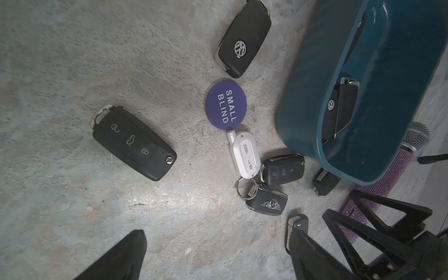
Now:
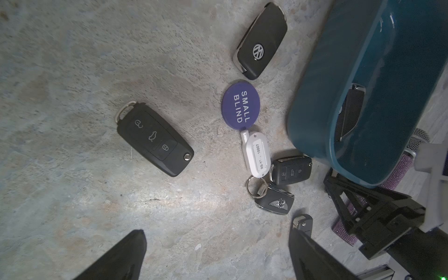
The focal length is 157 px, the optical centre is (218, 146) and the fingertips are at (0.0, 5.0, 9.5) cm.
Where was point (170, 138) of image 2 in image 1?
[149, 142]
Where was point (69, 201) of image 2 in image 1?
[48, 209]
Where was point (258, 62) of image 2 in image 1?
[241, 59]
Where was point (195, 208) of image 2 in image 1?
[183, 212]
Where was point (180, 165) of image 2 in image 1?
[162, 169]
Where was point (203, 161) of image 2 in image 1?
[189, 163]
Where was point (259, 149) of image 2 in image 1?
[247, 149]
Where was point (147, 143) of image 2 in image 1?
[125, 148]
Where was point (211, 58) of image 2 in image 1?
[192, 57]
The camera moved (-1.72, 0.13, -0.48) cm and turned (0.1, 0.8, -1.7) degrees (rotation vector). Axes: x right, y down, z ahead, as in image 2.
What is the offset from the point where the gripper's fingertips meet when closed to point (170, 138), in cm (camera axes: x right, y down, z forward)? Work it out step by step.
In image 1: (149, 142)
Lens distortion: small
With the camera's turn undone = (149, 142) rotated by (-0.1, -0.8, 1.7) degrees = (147, 140)
Disparity in x = 147 - 170 = -23 px
Pixels from centre = 147 - 218 = -71 px
Depth = (focal length * move right - pixels from centre * move ahead) / disparity = (157 * (-1.72) - (-71) * (-0.48)) / (-23) = (-270.04 - 34.08) / (-23) = -304.12 / (-23) = 13.2 cm
Right of the camera = (x - centre x) * depth / focal length = (170 - 218) * 13.2 / 157 = -4.0 cm
Down from the camera = (y - centre y) * depth / focal length = (138 - 146) * 13.2 / 157 = -0.7 cm
Offset = (right, down, depth) - fingertips = (-4.0, -0.7, 13.2) - (0.0, 5.0, 9.5) = (-4.0, -5.7, 3.7) cm
Between the fingers? no
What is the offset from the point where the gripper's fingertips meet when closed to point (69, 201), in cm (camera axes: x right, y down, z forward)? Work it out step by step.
In image 1: (48, 209)
Lens distortion: small
With the camera's turn undone = (48, 209) rotated by (-0.1, -0.8, 1.7) degrees = (41, 205)
Disparity in x = 41 - 69 = -28 px
Pixels from centre = 41 - 218 = -177 px
Depth = (focal length * move right - pixels from centre * move ahead) / disparity = (157 * (-1.72) - (-177) * (-0.48)) / (-28) = (-270.04 - 84.96) / (-28) = -355 / (-28) = 12.7 cm
Right of the camera ~ -12.1 cm
Down from the camera ~ 4.1 cm
Offset = (right, down, depth) - fingertips = (-12.1, 4.1, 12.7) - (0.0, 5.0, 9.5) = (-12.1, -0.9, 3.2) cm
Between the fingers? no
